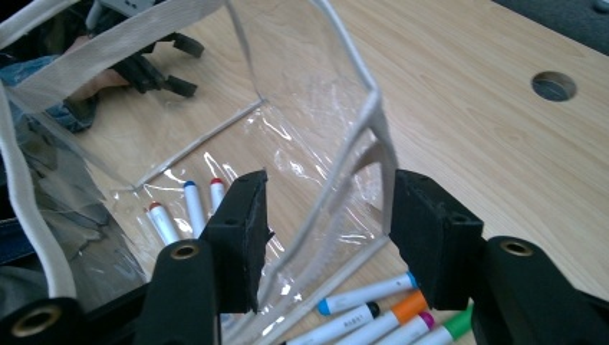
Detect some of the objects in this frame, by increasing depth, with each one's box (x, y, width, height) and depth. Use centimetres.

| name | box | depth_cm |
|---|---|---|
| marker pen | [336, 290, 91, 55] | 27.8 |
| marker pen | [283, 302, 96, 43] | 28.2 |
| marker pen | [317, 272, 101, 43] | 28.7 |
| marker pen | [149, 201, 31, 45] | 34.6 |
| marker pen | [210, 178, 16, 36] | 35.6 |
| marker pen | [184, 181, 21, 58] | 35.6 |

